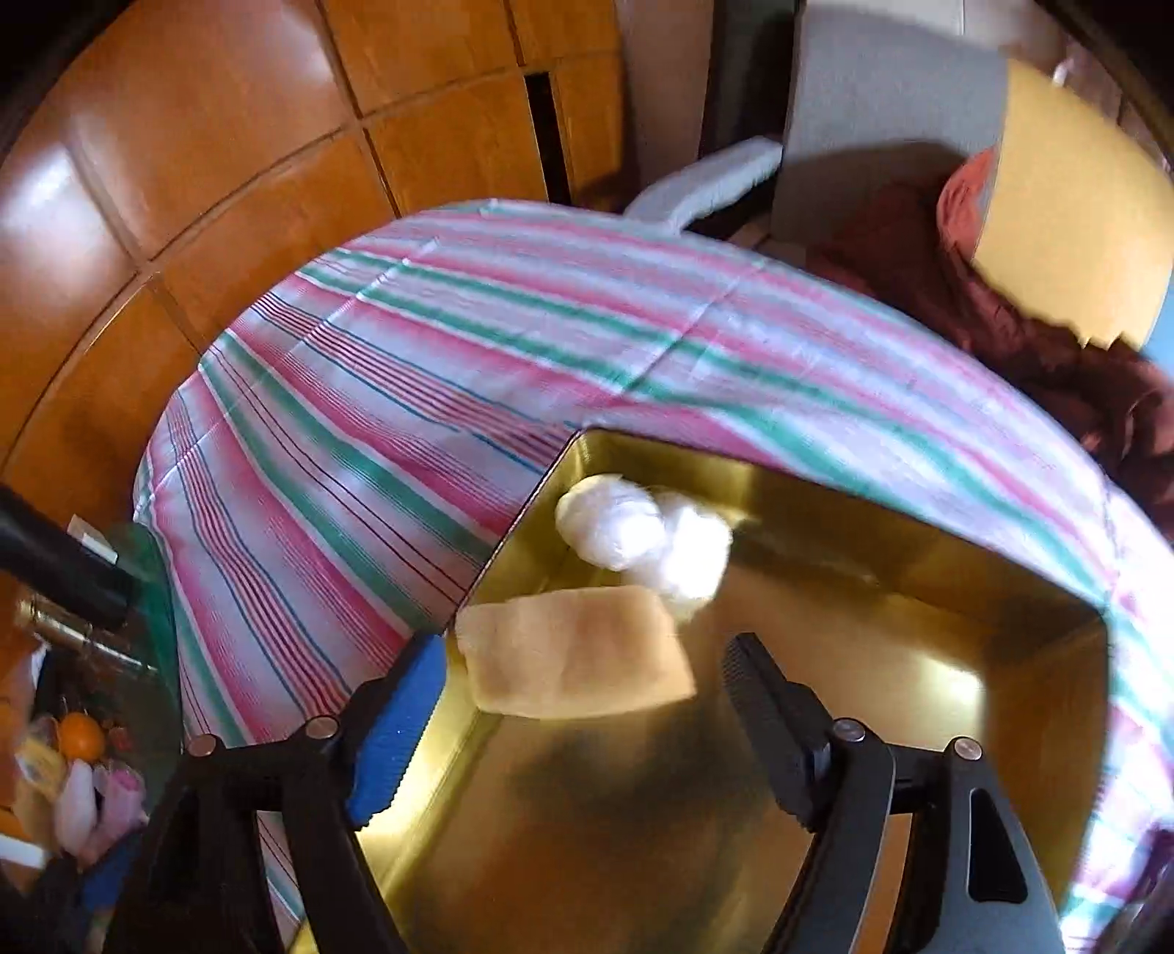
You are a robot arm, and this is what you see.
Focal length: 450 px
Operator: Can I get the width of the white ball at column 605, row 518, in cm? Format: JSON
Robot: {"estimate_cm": 3.6}
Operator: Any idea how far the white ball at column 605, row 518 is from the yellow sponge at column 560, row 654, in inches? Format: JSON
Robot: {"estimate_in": 2.1}
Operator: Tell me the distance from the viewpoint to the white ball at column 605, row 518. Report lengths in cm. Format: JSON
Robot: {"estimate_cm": 16.3}
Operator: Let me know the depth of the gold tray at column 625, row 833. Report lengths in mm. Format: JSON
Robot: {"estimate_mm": 143}
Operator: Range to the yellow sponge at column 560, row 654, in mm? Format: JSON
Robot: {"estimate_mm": 132}
